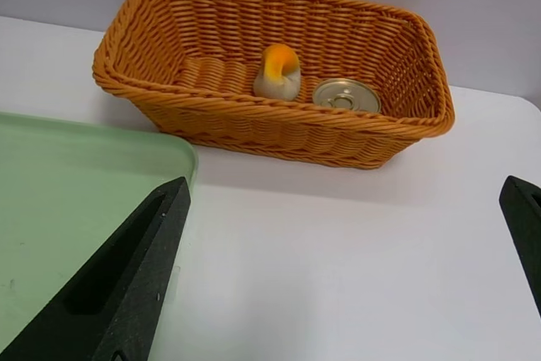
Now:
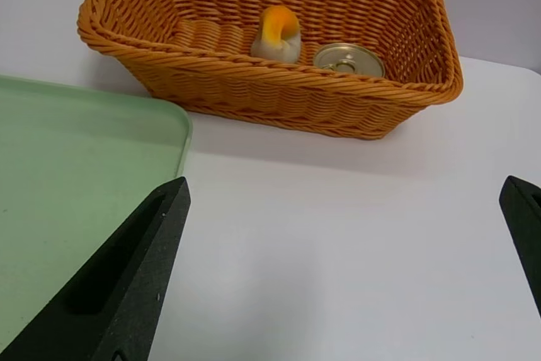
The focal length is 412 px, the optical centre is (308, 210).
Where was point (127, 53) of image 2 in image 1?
[138, 95]
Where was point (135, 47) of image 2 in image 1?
[146, 89]
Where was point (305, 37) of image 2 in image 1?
[304, 72]
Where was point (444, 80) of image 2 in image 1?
[437, 114]
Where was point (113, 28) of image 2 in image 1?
[125, 71]
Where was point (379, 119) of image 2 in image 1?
[376, 151]
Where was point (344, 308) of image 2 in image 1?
[345, 334]
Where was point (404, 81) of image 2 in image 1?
[399, 113]
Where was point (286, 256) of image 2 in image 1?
[288, 284]
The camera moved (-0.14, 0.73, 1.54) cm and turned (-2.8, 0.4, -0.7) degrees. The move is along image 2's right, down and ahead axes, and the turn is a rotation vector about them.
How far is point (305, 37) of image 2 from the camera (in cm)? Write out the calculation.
Match in image 1: (304, 72)
Lens distortion: small
Without the rotation = (304, 72) rotated by (2.8, -0.4, 0.7) degrees = (303, 49)
Shift in y = 49 - 37 = 12 px
Pixels from centre = 49 - 210 = -161 px
Depth = (focal length * move down - pixels from centre * move ahead) / shift = (412 * 0.73 - (-161) * 1.54) / 12 = (300.76 - (-247.94)) / 12 = 548.7 / 12 = 45.7 cm
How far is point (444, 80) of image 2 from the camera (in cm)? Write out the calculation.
Match in image 1: (437, 114)
Lens distortion: small
Without the rotation = (437, 114) rotated by (2.8, -0.4, 0.7) degrees = (437, 94)
Shift in y = 94 - 80 = 14 px
Pixels from centre = 94 - 210 = -116 px
Depth = (focal length * move down - pixels from centre * move ahead) / shift = (412 * 0.73 - (-116) * 1.54) / 14 = (300.76 - (-178.64)) / 14 = 479.4 / 14 = 34.2 cm
